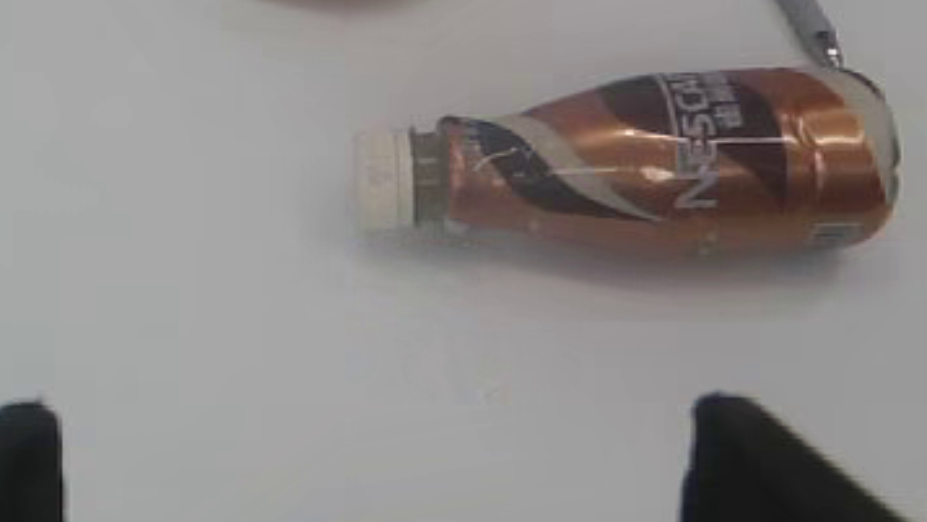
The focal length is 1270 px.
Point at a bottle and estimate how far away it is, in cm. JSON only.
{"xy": [769, 159], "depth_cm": 38.5}
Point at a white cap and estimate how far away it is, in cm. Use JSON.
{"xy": [383, 151], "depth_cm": 40.1}
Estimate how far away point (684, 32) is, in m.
0.485
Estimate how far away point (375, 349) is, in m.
0.399
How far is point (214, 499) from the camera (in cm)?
36.9
